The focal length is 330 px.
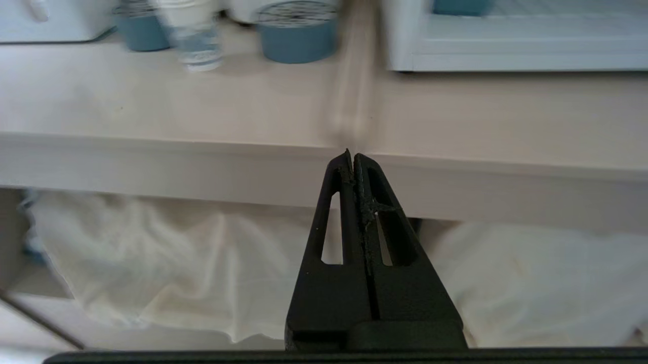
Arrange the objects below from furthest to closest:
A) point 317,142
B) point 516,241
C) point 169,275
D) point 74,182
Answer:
point 169,275, point 516,241, point 74,182, point 317,142

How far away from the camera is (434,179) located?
13.33 inches

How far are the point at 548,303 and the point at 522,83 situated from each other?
43.2 cm

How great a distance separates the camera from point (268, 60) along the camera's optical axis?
0.477 m

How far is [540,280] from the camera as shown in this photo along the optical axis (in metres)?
0.580

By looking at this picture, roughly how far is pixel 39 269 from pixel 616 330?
49.49 inches

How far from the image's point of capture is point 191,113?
385 mm

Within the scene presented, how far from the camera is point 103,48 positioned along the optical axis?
0.541 metres

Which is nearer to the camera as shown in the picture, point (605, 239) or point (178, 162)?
point (178, 162)

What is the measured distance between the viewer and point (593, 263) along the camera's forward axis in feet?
1.783

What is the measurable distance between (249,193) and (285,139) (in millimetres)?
98

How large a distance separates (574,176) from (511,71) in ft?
0.516

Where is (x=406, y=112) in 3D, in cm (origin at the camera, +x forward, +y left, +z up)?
(36.6, -9.0, 7.7)

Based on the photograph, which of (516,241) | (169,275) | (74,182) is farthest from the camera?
(169,275)

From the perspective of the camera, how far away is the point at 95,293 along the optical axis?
0.739 m

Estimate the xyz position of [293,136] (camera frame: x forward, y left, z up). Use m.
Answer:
(0.341, 0.032, 0.046)

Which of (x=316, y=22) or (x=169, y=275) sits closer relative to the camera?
(x=316, y=22)

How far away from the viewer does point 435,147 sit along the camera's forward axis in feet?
1.065

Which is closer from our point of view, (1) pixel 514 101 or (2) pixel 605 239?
(1) pixel 514 101

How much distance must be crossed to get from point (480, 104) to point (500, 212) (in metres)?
0.123

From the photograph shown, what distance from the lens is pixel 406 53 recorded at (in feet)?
1.280

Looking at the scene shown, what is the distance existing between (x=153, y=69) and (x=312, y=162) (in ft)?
1.000

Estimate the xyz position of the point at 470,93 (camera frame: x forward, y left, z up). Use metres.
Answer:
(0.390, -0.171, 0.104)
